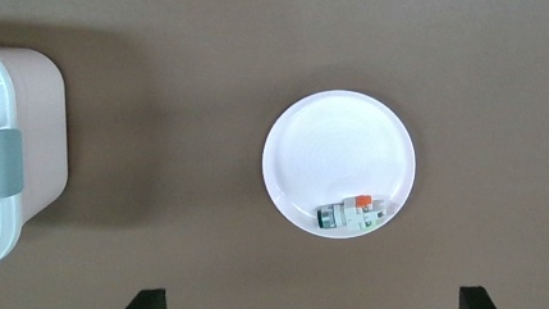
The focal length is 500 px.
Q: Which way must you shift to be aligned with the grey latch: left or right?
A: Left.
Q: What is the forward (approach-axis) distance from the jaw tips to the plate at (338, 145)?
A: ~44.7 centimeters.
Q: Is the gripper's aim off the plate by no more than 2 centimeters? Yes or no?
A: No.
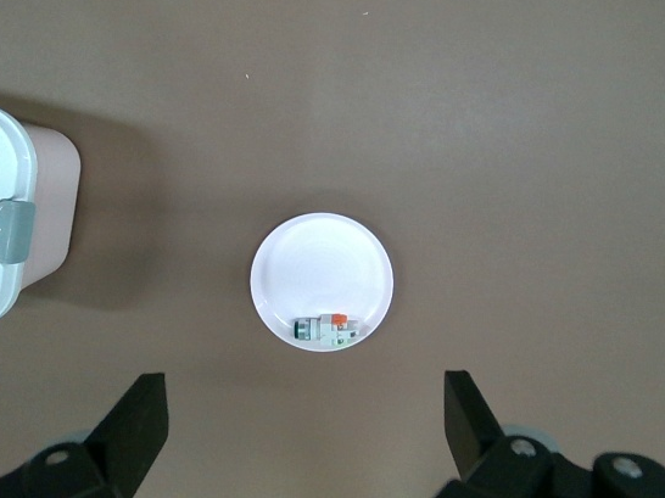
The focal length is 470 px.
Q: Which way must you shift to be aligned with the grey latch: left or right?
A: Left.
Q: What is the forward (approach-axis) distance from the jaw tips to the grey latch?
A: ~31.2 centimeters.
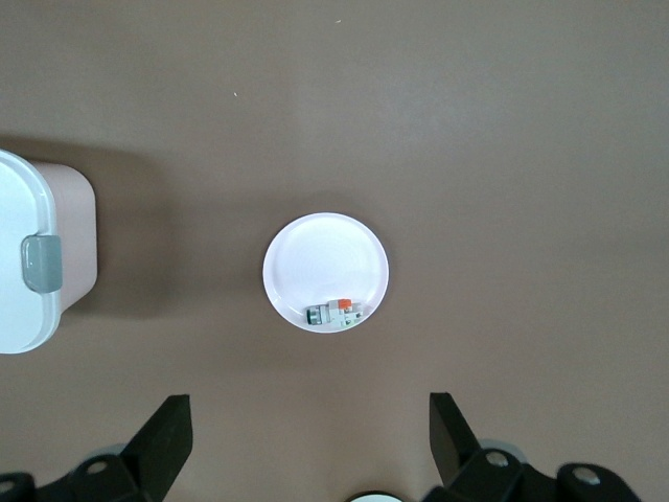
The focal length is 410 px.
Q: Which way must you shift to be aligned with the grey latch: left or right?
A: Left.
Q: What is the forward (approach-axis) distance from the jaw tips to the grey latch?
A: ~28.4 centimeters.
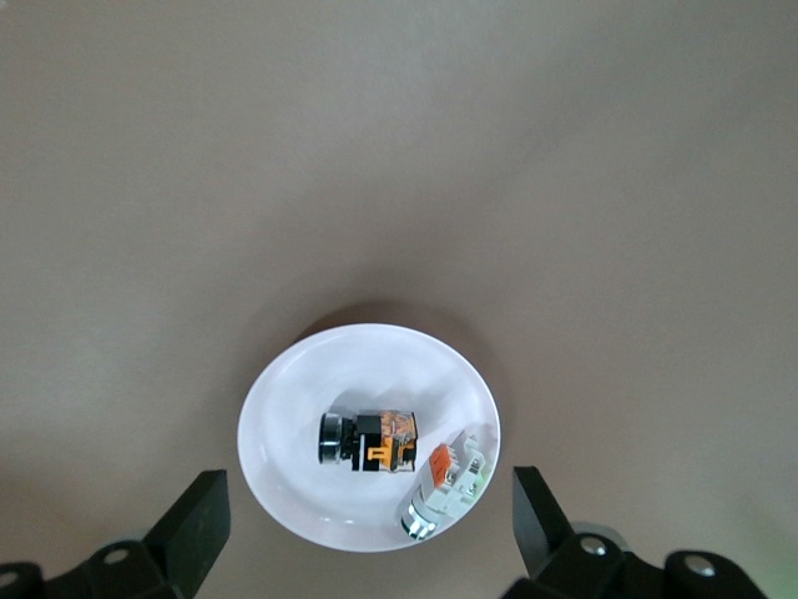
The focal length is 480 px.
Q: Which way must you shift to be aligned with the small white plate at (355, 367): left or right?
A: Left.
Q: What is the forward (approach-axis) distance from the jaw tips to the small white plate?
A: ~17.8 centimeters.
